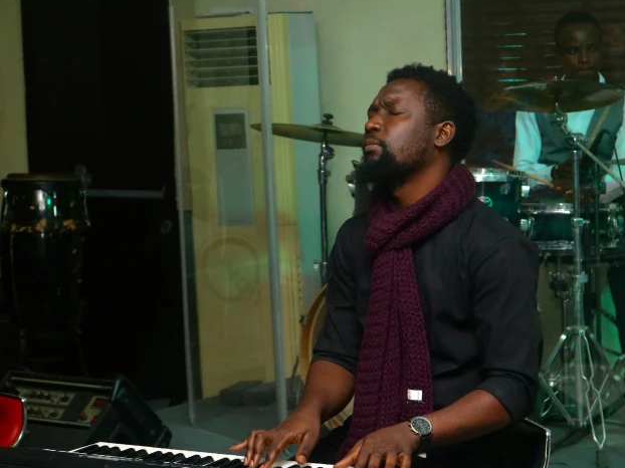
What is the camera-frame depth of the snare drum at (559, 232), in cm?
379.7
